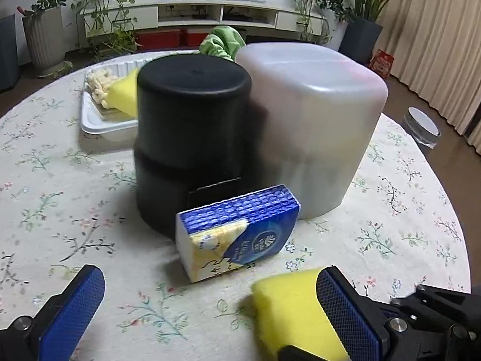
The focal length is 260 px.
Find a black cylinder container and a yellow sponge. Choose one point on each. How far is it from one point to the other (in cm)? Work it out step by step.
Black cylinder container: pixel (191, 98), depth ≈ 12.0 cm
Yellow sponge: pixel (291, 315), depth ≈ 12.9 cm
Gap in the image plane ≈ 12.7 cm
Depth gap = 12.9 − 12.0 = 0.9 cm
Total distance = √(gap in the image plane² + depth gap²) = √(12.7² + 0.9²) = 12.7 cm
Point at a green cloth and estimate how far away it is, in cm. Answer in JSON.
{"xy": [223, 41], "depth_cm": 29.3}
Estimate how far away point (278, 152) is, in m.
0.163
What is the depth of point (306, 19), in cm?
172.3
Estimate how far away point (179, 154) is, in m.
0.142
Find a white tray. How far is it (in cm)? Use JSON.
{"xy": [93, 124], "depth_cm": 22.9}
